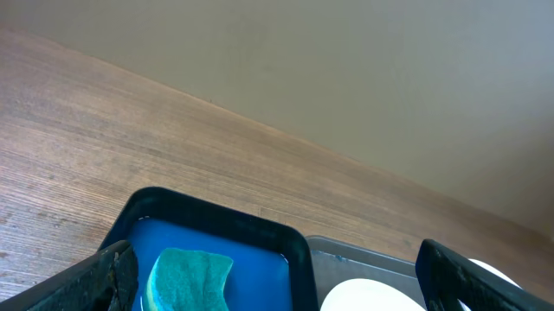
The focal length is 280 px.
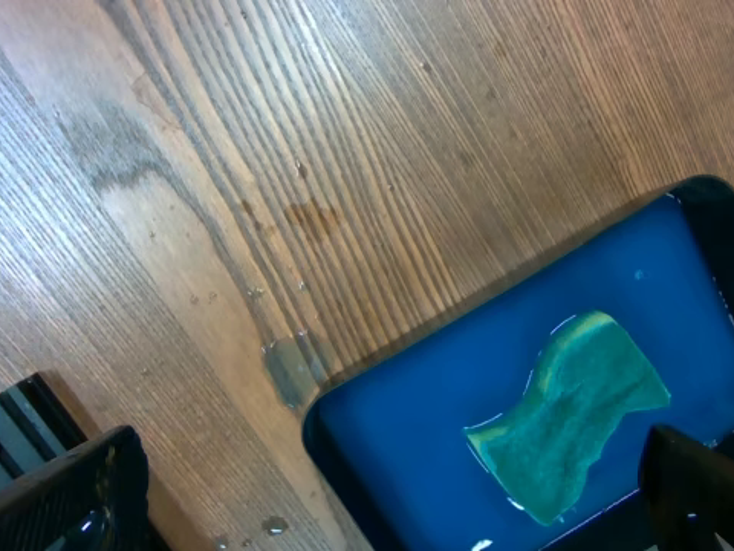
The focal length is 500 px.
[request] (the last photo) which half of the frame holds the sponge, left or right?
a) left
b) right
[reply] b)
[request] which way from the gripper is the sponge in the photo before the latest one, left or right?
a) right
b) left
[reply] b)
